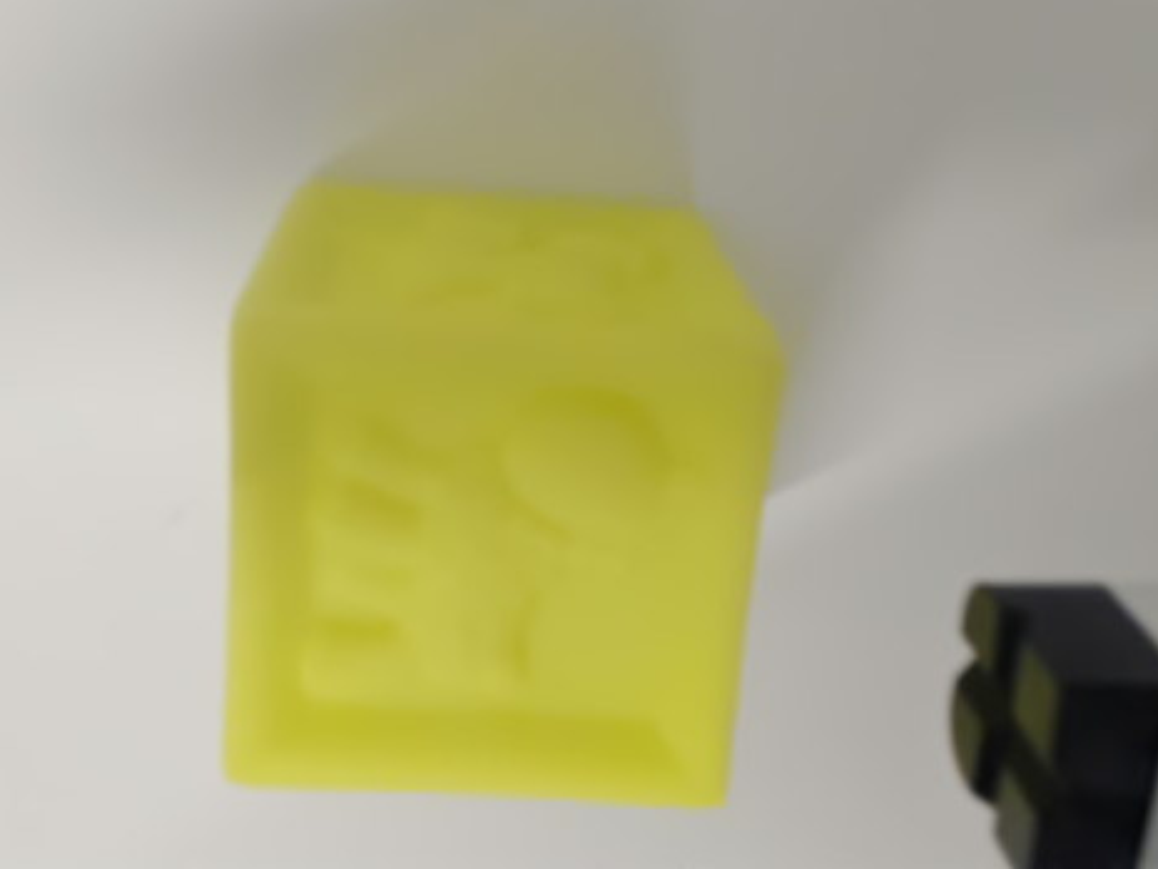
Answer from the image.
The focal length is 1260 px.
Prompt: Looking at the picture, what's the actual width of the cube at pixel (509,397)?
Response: 5 cm

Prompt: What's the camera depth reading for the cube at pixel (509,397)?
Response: 12 cm

